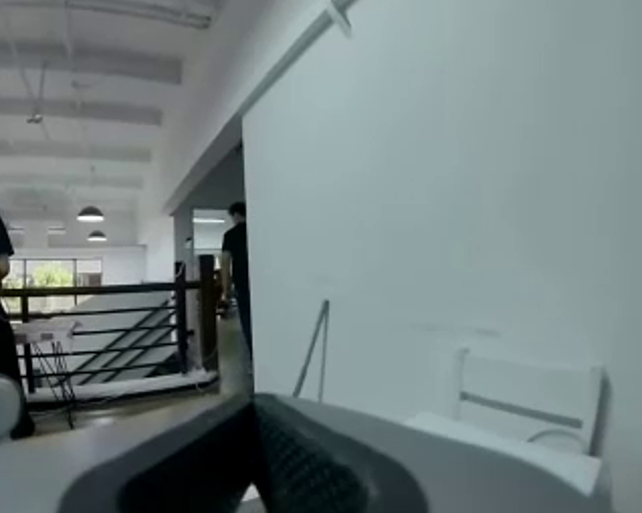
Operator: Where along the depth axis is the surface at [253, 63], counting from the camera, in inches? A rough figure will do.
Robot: It's roughly 59in from the lens.
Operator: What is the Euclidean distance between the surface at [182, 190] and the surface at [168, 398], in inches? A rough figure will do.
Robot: They're about 82in apart.
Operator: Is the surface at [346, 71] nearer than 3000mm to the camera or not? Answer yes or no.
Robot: yes
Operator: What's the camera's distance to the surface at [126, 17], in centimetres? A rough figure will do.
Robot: It's roughly 182cm from the lens.
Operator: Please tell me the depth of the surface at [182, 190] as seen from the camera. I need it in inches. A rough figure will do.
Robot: It's about 117in away.
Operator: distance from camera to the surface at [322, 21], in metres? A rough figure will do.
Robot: It's about 1.08m away.
